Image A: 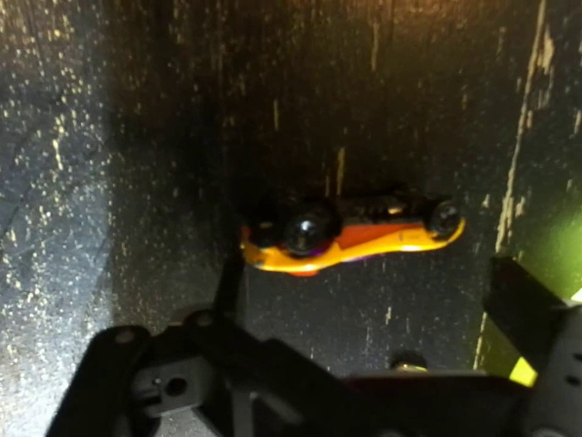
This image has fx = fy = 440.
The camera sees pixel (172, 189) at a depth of 14.5cm.
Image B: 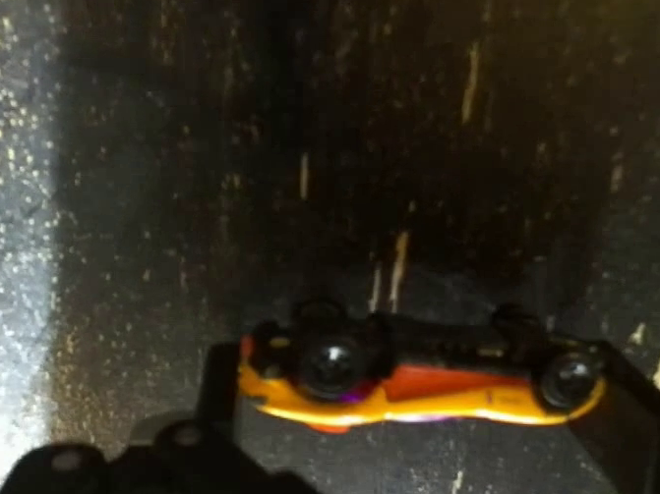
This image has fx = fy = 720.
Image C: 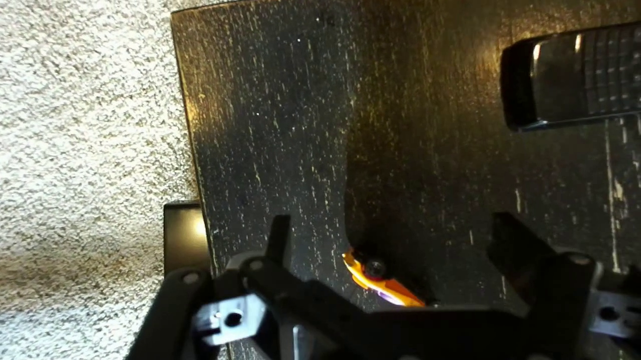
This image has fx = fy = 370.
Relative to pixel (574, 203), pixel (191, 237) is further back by 31.2cm.
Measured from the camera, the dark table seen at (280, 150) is 24.0cm away.
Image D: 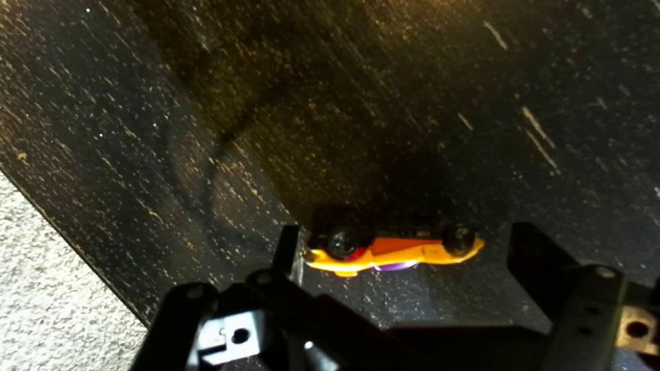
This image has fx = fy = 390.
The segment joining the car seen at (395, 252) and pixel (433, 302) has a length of 4.2cm.
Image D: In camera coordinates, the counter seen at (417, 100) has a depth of 17.0cm.
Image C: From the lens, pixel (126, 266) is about 67.8cm away.
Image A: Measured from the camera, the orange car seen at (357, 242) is 13.5cm away.
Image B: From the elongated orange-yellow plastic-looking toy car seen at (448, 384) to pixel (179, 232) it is 6.5cm.
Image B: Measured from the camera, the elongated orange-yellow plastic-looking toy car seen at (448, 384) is 14.2cm away.
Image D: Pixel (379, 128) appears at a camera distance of 17.1cm.
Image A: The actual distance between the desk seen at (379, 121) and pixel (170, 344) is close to 9.8cm.
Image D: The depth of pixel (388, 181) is 17.3cm.
